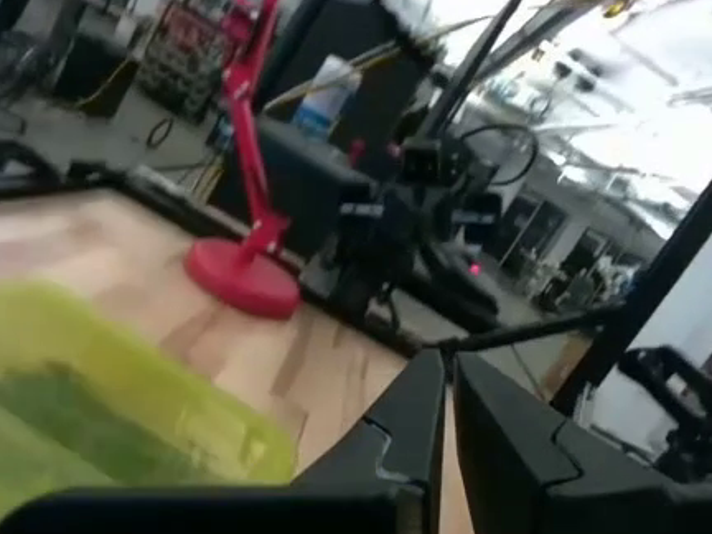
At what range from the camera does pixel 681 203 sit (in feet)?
11.45

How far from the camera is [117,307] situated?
0.40 metres

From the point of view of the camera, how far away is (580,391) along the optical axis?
2.348 feet

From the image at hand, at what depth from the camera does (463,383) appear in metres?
0.09

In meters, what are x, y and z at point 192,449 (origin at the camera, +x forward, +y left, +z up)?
(0.296, 0.089, -0.100)

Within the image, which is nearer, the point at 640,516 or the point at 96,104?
the point at 640,516

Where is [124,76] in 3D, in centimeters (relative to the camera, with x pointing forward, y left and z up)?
(327.3, 135.3, 111.7)

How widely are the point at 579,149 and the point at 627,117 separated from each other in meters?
0.38

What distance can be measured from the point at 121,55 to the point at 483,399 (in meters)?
3.63

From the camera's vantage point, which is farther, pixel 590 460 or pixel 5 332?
pixel 5 332

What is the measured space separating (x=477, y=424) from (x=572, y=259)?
389.5cm

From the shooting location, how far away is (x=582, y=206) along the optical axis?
3618mm

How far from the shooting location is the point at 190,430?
1.005 feet

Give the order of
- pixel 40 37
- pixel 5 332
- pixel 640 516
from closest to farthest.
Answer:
1. pixel 640 516
2. pixel 5 332
3. pixel 40 37

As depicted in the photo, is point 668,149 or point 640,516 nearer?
point 640,516

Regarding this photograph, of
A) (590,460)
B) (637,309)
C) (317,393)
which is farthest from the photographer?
(637,309)

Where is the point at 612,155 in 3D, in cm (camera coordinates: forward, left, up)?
(364.3, -181.1, 78.6)

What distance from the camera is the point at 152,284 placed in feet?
1.50

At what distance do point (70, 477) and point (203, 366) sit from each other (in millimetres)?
194

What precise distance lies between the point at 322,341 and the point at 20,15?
3324 mm

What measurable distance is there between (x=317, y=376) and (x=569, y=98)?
12.218ft

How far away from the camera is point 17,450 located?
8.03 inches

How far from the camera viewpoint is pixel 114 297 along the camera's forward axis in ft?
1.35
